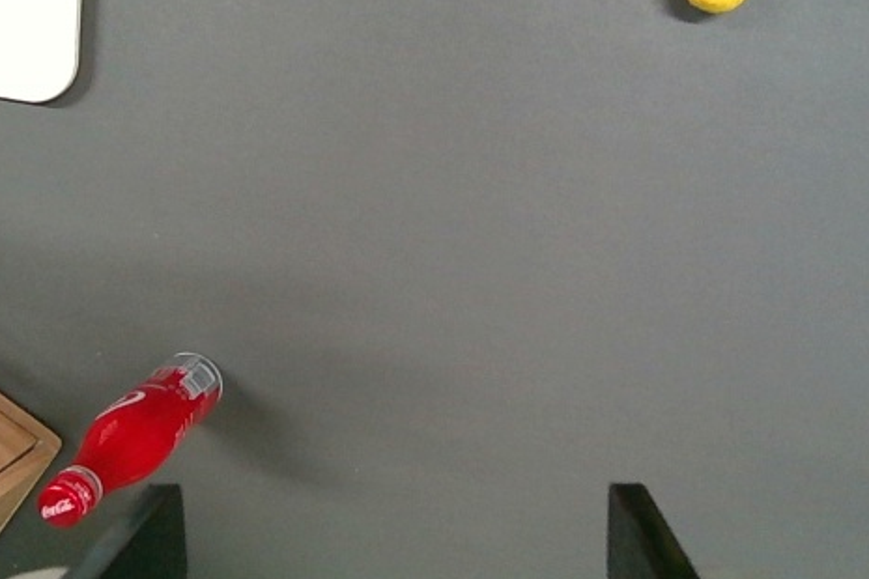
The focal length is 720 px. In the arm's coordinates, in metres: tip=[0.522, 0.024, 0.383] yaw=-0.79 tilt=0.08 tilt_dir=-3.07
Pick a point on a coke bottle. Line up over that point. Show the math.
Coke bottle: pixel (131, 437)
Spot straight below the gripper: (449, 223)
Offset right in the picture: about -0.201 m
Offset up in the picture: about -0.119 m
Picture right, in the arm's axes = (cos(yaw), sin(yaw)) = (cos(-0.79), sin(-0.79)) = (0.704, -0.710)
Picture up, in the arm's axes = (-sin(yaw), cos(yaw)) = (0.710, 0.704)
Move = offset right * picture right + offset up * picture up = -0.201 * (0.704, -0.710) + (-0.119) * (0.710, 0.704) = (-0.226, 0.059) m
Target = tip + move = (0.522, 0.024) + (-0.226, 0.059) = (0.296, 0.083) m
Distance to move = sqrt((-0.226)^2 + 0.059^2) = 0.234 m
Lined up already (within 0.02 m)? 0.234 >= 0.02, so no
